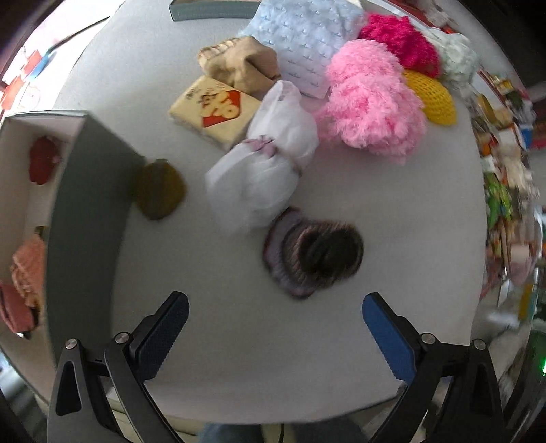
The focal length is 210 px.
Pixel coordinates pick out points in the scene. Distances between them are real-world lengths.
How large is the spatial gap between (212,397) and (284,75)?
35.0cm

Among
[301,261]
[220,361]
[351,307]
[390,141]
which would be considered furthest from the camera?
[351,307]

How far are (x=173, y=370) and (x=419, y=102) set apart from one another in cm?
35.4

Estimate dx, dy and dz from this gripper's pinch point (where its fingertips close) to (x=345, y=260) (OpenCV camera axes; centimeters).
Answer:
(4.5, -1.7, -0.4)

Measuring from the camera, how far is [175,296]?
0.094 meters

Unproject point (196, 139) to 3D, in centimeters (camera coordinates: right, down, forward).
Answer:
(-6.9, -8.3, 16.6)

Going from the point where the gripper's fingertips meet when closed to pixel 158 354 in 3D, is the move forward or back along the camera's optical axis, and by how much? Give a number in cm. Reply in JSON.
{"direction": "back", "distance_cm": 6.2}

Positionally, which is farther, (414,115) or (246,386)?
(246,386)

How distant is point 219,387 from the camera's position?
17.0 cm

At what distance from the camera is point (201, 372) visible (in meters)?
0.167

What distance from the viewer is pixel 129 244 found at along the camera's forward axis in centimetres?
15.7

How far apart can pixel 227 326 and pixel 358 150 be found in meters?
0.212

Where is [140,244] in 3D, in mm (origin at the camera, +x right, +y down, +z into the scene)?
(-119, 11, 159)

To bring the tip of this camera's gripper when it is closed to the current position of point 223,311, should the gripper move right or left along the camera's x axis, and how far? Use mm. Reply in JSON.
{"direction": "left", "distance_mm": 44}

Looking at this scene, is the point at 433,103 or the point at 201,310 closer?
the point at 201,310

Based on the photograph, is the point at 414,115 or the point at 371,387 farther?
the point at 371,387

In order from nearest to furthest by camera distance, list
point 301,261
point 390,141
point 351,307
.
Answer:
1. point 301,261
2. point 390,141
3. point 351,307

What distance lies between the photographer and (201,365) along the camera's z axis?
6.59 inches

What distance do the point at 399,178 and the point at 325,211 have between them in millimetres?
105

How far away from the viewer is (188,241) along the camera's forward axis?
16.6cm

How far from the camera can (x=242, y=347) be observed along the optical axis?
174 millimetres

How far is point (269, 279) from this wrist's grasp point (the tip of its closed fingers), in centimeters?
4.7

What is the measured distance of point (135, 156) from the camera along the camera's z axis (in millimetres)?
148

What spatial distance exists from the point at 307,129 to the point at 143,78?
0.198 m

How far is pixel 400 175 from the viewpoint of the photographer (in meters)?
0.201

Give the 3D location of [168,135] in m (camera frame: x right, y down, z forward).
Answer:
(-0.097, -0.089, 0.161)

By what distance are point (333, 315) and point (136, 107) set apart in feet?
0.957
